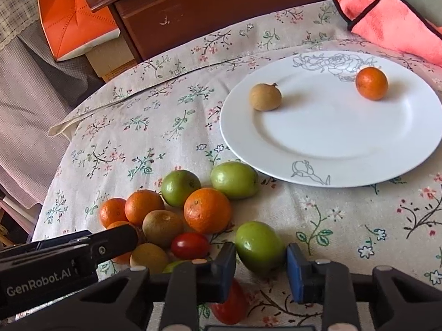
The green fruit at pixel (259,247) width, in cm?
Maybe 2.6cm.

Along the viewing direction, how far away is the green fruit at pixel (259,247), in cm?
Roughly 15.6cm from the viewpoint.

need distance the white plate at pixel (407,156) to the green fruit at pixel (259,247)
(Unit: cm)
I'd say 12.3cm.

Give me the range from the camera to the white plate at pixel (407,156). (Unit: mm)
The camera is 183mm from the white plate at pixel (407,156).

